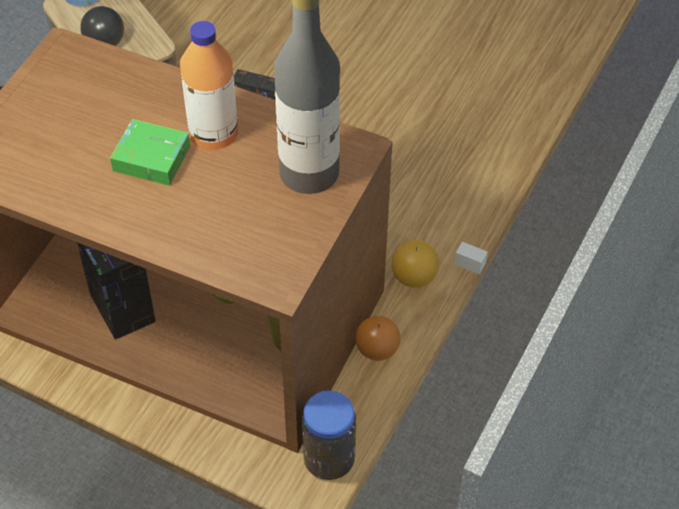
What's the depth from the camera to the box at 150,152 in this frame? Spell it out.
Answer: one hundred sixty-three centimetres
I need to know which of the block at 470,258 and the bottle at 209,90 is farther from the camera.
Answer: the block
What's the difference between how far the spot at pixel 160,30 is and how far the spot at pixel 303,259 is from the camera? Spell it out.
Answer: forty-six centimetres
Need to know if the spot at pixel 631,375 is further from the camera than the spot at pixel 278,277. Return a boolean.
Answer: true
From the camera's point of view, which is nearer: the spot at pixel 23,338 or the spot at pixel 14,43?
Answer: the spot at pixel 23,338
